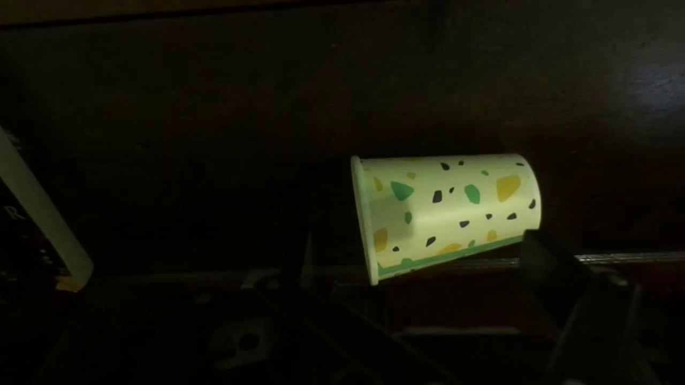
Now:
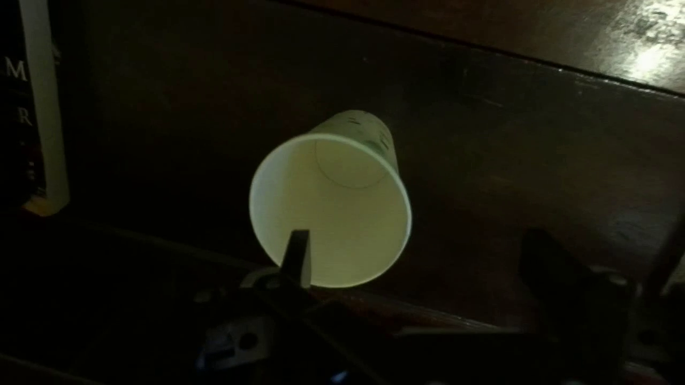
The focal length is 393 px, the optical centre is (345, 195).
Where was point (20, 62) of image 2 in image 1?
out of view
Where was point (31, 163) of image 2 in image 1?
[42, 252]
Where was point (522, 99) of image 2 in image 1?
[523, 34]
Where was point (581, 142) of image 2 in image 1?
[601, 59]
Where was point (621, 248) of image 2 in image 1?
[662, 152]
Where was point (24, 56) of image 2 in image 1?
out of view
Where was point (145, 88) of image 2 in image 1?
[117, 145]
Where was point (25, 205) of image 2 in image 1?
[57, 287]
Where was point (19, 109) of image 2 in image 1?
[6, 208]
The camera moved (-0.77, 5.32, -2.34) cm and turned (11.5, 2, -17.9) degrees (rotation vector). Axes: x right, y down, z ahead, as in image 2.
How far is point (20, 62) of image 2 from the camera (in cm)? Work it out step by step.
Same point in image 1: out of view, so can't triangulate
Depth by eye ~ 29.2 cm
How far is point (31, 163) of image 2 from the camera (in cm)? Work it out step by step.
Same point in image 1: (42, 252)
Lens distortion: small
With the camera's turn undone = (42, 252) rotated by (-11.5, -2, 17.9) degrees = (-4, 231)
Parallax in y = 231 - 163 = 68 px
Pixels from centre = 231 - 195 = 36 px
Depth = (focal length * move down - pixels from centre * move ahead) / parallax = (393 * 5.32 - 36 * (-2.34)) / 68 = (2090.76 - (-84.24)) / 68 = 2175 / 68 = 32.0 cm
